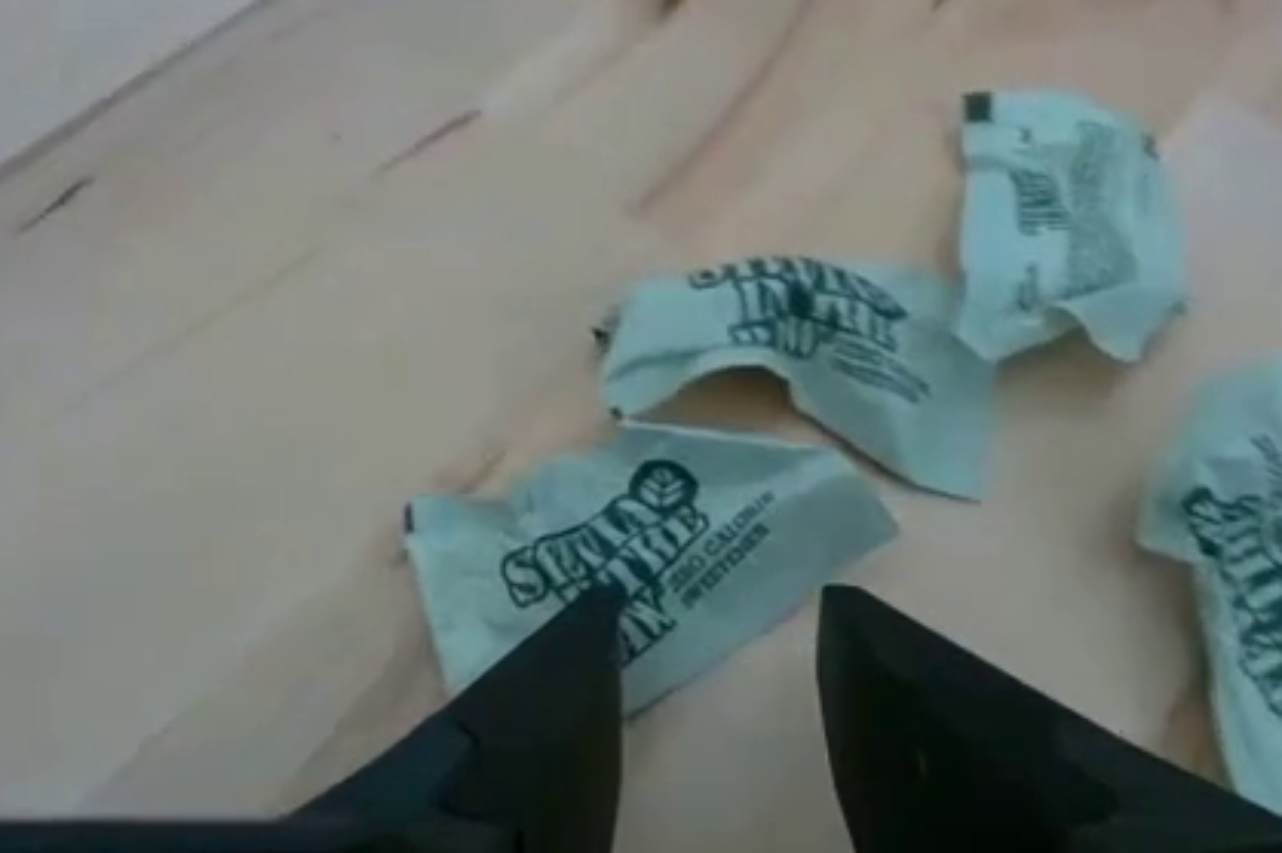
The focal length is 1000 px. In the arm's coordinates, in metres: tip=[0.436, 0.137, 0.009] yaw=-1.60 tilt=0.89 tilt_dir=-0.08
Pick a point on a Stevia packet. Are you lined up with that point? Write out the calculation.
Stevia packet: at (645, 563)
Going straight down, the gripper lands at: (720, 654)
Error right in the picture ≈ -0.008 m
Error up in the picture ≈ 0.011 m
Picture right, in the arm's axes = (cos(yaw), sin(yaw)) = (cos(-1.60), sin(-1.60)) = (-0.029, -1.000)
Picture up, in the arm's axes = (-sin(yaw), cos(yaw)) = (1.000, -0.029)
Move = error right × picture right + error up × picture up = -0.008 × (-0.029, -1.000) + 0.011 × (1.000, -0.029) = (0.011, 0.008) m
Goal = tip + move = (0.436, 0.137) + (0.011, 0.008) = (0.447, 0.145) m
Distance to move = √(0.011² + 0.008²) = 0.014 m
Lined up (within 0.02 m)? 0.014 < 0.02, so yes
